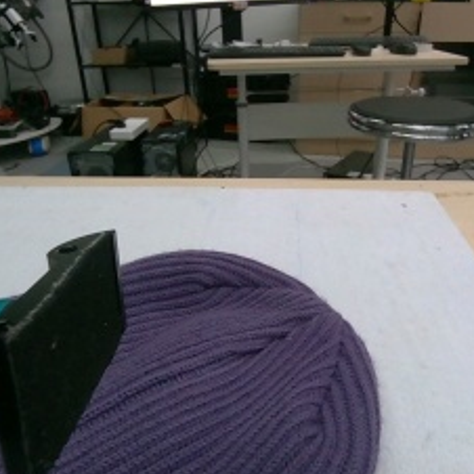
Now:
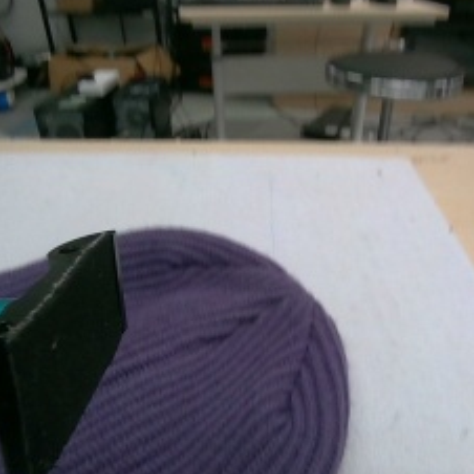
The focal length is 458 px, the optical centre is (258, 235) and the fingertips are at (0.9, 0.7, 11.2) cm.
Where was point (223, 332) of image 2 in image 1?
[254, 347]
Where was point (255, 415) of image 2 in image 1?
[287, 425]
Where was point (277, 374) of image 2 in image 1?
[308, 388]
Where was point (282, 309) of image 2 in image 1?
[311, 327]
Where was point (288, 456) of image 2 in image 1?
[320, 465]
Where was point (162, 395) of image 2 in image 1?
[195, 404]
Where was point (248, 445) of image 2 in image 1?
[281, 454]
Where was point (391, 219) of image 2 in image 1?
[417, 247]
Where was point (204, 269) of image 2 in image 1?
[235, 289]
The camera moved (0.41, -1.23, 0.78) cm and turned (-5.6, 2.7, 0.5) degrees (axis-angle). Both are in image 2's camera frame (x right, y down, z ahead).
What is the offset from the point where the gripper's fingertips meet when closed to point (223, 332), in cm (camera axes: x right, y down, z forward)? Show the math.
Same point in image 1: (254, 347)
Lens distortion: small
Corrected for the turn = (254, 347) rotated by (5.6, -2.7, -0.5) degrees = (233, 301)
Disparity in y = 301 − 332 = -31 px
Pixels from centre = 301 − 235 = 66 px
Depth = (focal length × move down − pixels from centre × move ahead) ÷ disparity = (458 × (-1.23) − 66 × 0.78) ÷ (-31) = (-563.34 − 51.48) ÷ (-31) = -614.82 ÷ (-31) = 19.8 cm
Right of the camera = (x − centre x) × depth ÷ focal length = (223 − 258) × 19.8 ÷ 458 = -1.5 cm
Down from the camera = (y − centre y) × depth ÷ focal length = (332 − 235) × 19.8 ÷ 458 = 4.2 cm
Offset = (right, down, depth) − fingertips = (-1.5, 4.2, 19.8) − (0.9, 0.7, 11.2) = (-2.4, 3.5, 8.6) cm
Between the fingers? no
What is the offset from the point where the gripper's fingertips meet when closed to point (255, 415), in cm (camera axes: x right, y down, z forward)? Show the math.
Same point in image 1: (287, 425)
Lens distortion: small
Corrected for the turn = (287, 425) rotated by (5.6, -2.7, -0.5) degrees = (266, 374)
Disparity in y = 374 − 415 = -41 px
Pixels from centre = 374 − 235 = 139 px
Depth = (focal length × move down − pixels from centre × move ahead) ÷ disparity = (458 × (-1.23) − 139 × 0.78) ÷ (-41) = (-563.34 − 108.42) ÷ (-41) = -671.76 ÷ (-41) = 16.4 cm
Right of the camera = (x − centre x) × depth ÷ focal length = (255 − 258) × 16.4 ÷ 458 = -0.1 cm
Down from the camera = (y − centre y) × depth ÷ focal length = (415 − 235) × 16.4 ÷ 458 = 6.4 cm
Offset = (right, down, depth) − fingertips = (-0.1, 6.4, 16.4) − (0.9, 0.7, 11.2) = (-1.0, 5.7, 5.2) cm
Between the fingers? no
